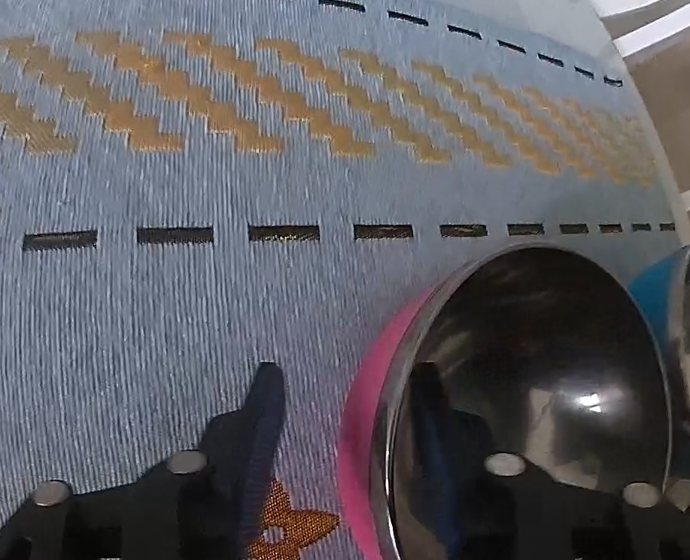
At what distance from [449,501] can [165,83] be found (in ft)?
0.553

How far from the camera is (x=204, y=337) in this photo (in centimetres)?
14.3

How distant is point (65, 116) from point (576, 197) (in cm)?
25.5

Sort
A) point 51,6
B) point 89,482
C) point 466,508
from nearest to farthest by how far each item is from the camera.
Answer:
1. point 466,508
2. point 89,482
3. point 51,6

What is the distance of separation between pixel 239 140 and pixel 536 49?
0.225 meters

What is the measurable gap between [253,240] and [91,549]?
11.4 centimetres

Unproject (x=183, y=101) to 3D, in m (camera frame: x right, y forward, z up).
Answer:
(-0.062, 0.161, 0.068)

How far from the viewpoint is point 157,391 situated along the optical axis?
133 mm

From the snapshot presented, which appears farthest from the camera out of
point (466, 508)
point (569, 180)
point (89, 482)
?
point (569, 180)

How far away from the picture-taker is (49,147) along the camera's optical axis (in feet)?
0.445

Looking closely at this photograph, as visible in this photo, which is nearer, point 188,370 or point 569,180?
point 188,370

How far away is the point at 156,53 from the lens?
0.161 meters

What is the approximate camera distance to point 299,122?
0.178m

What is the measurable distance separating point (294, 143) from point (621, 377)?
0.150 meters

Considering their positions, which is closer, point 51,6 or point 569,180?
point 51,6

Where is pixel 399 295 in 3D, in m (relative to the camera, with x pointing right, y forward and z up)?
(0.021, 0.175, -0.006)

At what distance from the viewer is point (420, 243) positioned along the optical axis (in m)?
0.186

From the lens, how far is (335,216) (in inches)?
6.83

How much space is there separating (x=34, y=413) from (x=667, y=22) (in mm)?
610

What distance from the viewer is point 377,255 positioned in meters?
0.176

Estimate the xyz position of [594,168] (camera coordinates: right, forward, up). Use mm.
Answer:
(158, 256, 69)

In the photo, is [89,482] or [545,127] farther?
[545,127]

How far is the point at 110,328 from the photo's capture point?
13.2 centimetres
